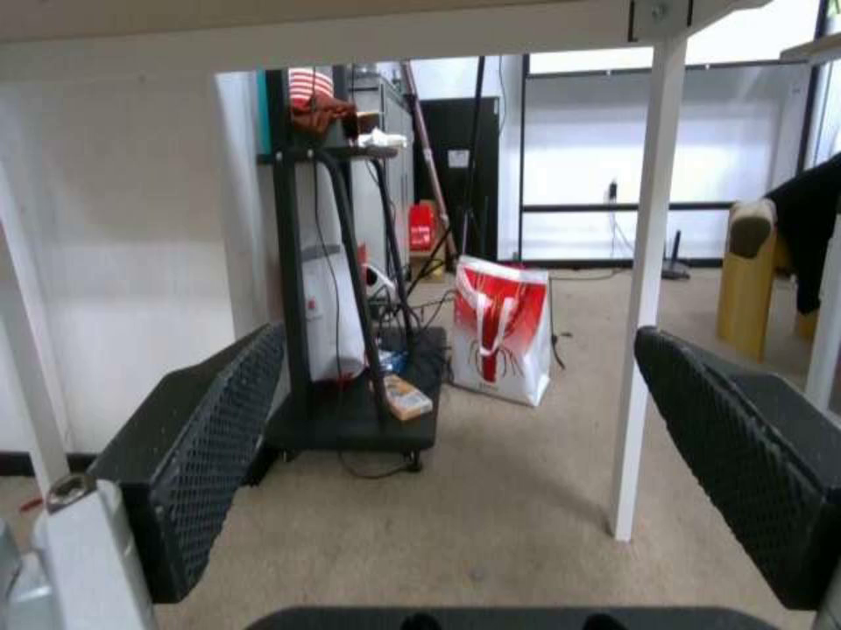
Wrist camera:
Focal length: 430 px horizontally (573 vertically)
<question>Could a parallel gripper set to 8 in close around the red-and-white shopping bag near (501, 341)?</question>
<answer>no</answer>
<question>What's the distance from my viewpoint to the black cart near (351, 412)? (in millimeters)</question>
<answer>1110</answer>
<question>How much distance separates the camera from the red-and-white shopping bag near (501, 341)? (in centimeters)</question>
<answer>126.9</answer>
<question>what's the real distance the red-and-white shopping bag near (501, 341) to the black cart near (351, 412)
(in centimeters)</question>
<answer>46.6</answer>
